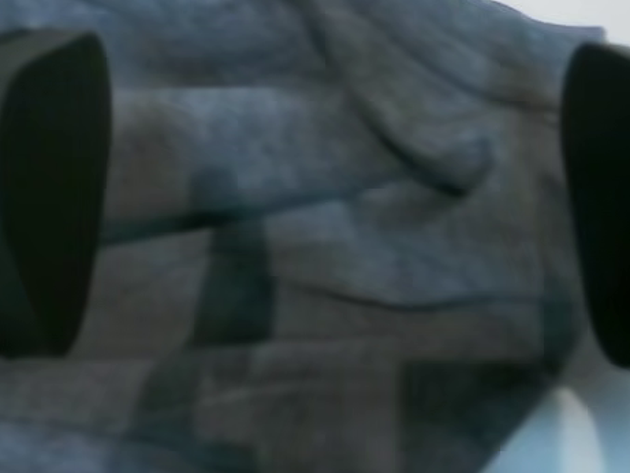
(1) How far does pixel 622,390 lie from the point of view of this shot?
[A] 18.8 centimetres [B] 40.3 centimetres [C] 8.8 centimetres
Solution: [A] 18.8 centimetres
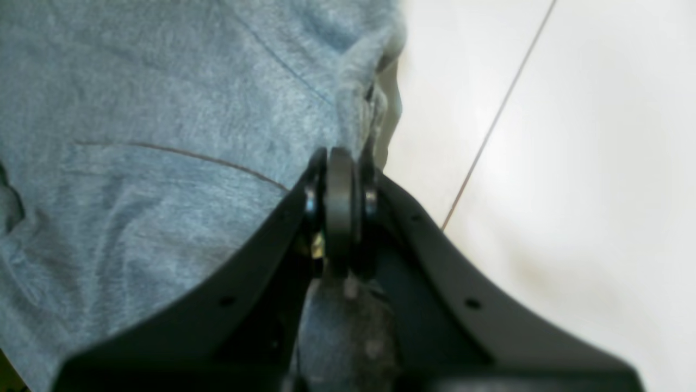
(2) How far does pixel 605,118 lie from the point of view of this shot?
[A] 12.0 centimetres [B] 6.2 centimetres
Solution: [A] 12.0 centimetres
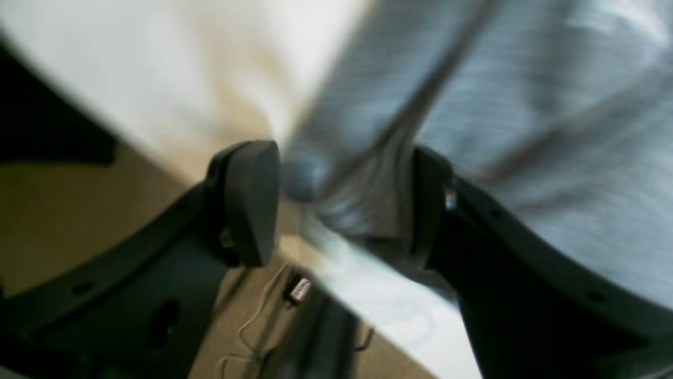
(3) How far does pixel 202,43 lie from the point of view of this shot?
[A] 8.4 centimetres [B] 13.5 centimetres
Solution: [B] 13.5 centimetres
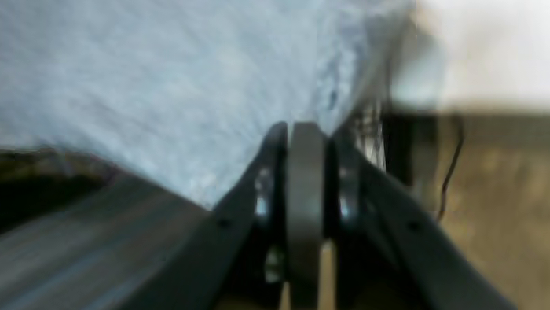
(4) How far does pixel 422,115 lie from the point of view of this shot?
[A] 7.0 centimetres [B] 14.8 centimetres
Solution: [B] 14.8 centimetres
